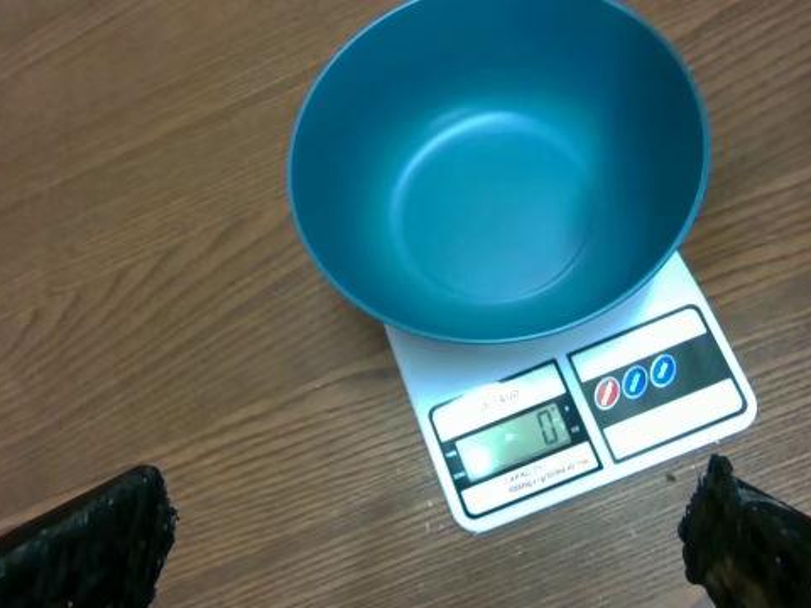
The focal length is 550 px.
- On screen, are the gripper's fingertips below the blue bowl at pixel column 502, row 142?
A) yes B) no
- A
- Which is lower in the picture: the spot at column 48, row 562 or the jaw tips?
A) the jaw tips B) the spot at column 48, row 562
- B
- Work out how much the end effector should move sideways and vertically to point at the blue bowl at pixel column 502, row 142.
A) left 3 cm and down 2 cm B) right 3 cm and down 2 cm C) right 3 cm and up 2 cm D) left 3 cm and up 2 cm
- C
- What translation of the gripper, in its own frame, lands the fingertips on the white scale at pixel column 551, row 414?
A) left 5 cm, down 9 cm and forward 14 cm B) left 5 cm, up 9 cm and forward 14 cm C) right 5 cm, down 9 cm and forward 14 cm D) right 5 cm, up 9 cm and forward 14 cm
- C
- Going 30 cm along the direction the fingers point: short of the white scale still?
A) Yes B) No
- B
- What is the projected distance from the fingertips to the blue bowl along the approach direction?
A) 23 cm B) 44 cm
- A
